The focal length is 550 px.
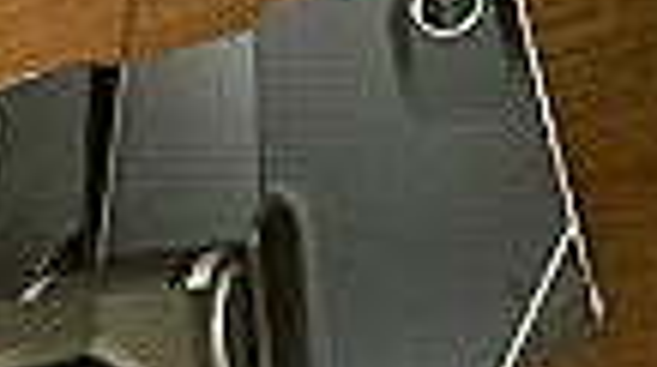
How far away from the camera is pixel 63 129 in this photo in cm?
54.2

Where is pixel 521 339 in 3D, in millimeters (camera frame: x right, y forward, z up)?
(129, 380, -106)

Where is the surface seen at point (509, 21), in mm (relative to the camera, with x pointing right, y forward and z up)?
(139, 437, 127)

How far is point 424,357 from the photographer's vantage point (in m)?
0.39

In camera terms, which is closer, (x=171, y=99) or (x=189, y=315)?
(x=189, y=315)

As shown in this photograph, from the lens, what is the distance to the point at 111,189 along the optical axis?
21.16 inches

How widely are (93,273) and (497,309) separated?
0.965ft

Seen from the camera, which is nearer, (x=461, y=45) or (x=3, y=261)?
(x=461, y=45)

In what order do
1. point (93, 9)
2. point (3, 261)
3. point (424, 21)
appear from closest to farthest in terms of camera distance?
point (424, 21)
point (3, 261)
point (93, 9)

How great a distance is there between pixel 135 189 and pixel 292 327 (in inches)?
9.19

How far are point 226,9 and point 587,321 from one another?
1.595 ft

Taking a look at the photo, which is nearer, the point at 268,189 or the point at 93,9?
the point at 268,189

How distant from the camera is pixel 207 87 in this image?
54.8 centimetres

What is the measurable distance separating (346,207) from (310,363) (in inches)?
4.76

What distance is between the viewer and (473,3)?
0.44m

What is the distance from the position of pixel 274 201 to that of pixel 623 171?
0.40 meters

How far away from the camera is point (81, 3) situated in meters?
0.79

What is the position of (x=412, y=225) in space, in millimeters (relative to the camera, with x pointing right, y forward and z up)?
(62, 415, -32)

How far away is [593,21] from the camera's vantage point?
648 mm

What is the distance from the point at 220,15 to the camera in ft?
2.04

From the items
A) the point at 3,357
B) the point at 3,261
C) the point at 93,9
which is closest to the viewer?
the point at 3,357

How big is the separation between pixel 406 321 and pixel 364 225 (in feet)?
0.25

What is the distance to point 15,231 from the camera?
529 millimetres
